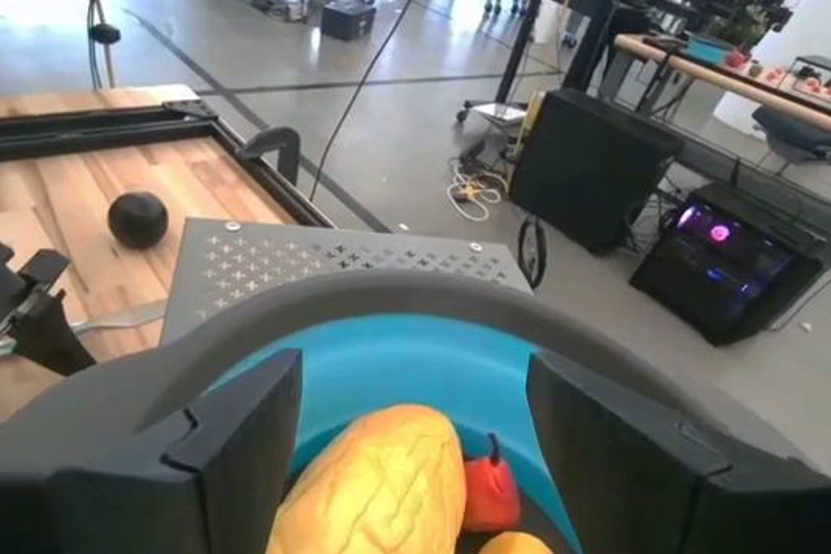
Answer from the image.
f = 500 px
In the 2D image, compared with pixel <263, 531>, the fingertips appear higher.
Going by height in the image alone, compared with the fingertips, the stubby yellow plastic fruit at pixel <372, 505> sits lower.
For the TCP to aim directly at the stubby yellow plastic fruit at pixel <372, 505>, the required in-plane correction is 1.2 cm left and 5.8 cm down.
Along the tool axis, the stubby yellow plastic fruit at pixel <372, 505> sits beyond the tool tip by 2.0 cm.
